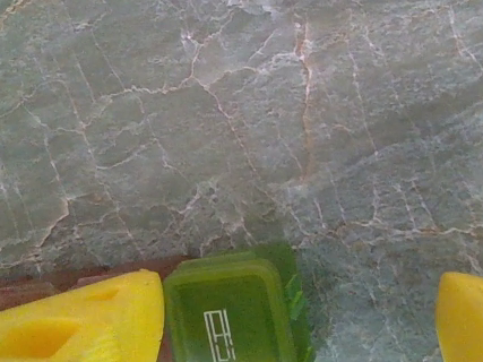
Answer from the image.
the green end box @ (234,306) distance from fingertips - 0.6 inches
